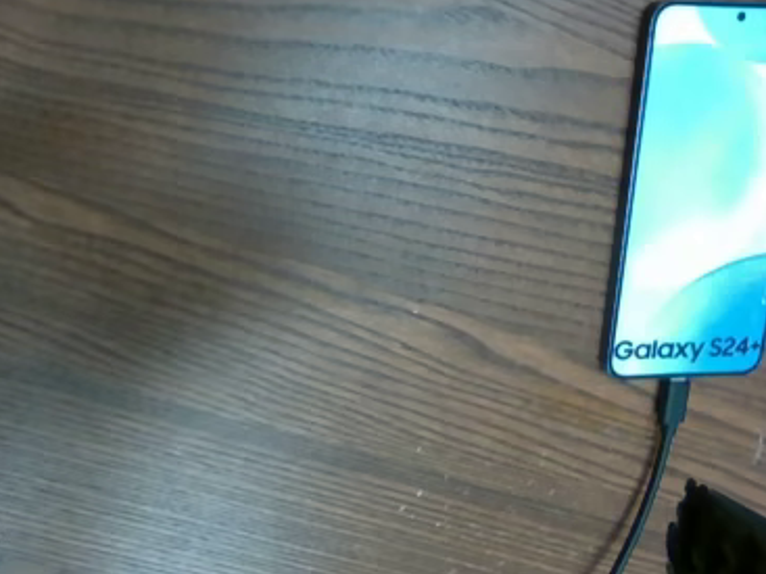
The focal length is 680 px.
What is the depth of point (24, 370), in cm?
27.4
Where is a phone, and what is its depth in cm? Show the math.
Pixel: (731, 55)
Edges: (675, 377), (740, 5)
Size in pixels = √((740 - 675)² + (377 - 5)²) = 378 px
True size ≈ 15.7 cm
Depth = focal length × true size / size in pixels = 680 × 15.7 / 378 = 28.2 cm
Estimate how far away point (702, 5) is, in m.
0.263
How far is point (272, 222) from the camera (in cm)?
27.1
